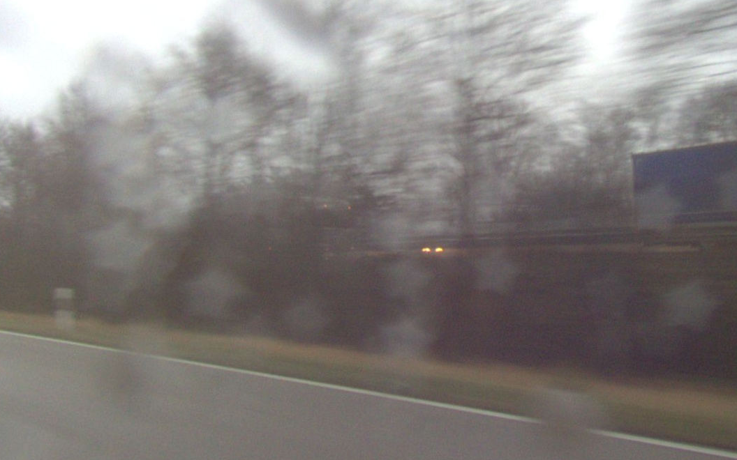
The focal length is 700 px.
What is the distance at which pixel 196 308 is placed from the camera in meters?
20.0

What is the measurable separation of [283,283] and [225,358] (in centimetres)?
570

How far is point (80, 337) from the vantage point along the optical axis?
14999mm

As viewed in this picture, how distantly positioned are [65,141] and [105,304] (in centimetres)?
721

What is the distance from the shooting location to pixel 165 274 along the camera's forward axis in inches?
862

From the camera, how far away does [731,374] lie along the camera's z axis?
9.58 metres

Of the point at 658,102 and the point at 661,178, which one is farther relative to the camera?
the point at 661,178

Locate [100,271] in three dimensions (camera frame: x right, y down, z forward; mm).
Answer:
(-8468, 1319, 23405)

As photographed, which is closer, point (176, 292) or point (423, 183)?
point (423, 183)

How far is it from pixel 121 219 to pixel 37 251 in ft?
19.2

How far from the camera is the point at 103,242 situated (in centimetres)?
2601

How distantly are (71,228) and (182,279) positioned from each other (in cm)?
1062

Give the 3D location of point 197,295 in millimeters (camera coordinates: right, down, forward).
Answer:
(-4404, 1670, 18847)

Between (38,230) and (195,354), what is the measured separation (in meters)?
20.3

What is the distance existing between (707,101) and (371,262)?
7419 millimetres

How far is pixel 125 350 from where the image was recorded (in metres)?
12.6

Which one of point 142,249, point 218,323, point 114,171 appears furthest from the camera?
point 114,171

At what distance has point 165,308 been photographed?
70.8 ft

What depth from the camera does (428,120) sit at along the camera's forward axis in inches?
563

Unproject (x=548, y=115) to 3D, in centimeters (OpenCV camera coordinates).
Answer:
(401, -249, 1520)

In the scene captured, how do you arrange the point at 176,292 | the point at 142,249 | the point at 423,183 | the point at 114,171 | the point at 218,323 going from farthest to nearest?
the point at 114,171 → the point at 142,249 → the point at 176,292 → the point at 218,323 → the point at 423,183

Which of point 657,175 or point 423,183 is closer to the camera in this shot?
point 423,183

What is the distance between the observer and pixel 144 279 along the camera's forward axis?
71.4ft
